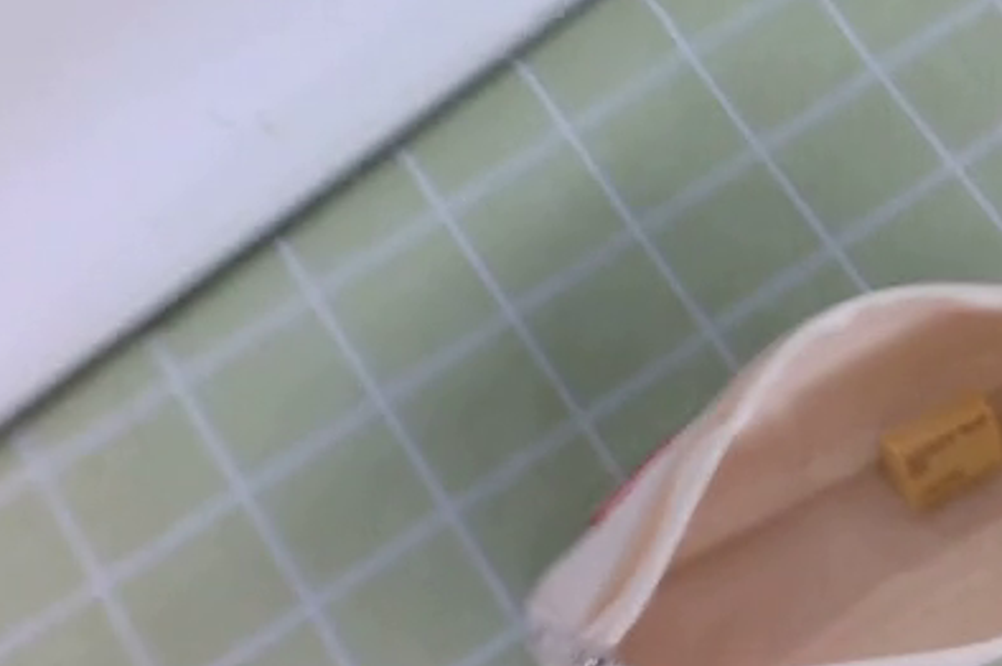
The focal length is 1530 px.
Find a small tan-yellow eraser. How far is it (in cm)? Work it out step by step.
Pixel: (944, 453)
Edge pixels: (927, 414), (962, 493)
Size in the image = √((962 - 927)² + (493 - 414)²) = 86 px
True size ≈ 2.6 cm
Depth = focal length × true size / size in the image = 1530 × 2.6 / 86 = 46.3 cm
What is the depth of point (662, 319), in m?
0.515
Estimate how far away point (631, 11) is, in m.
0.559
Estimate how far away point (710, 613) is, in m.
0.461
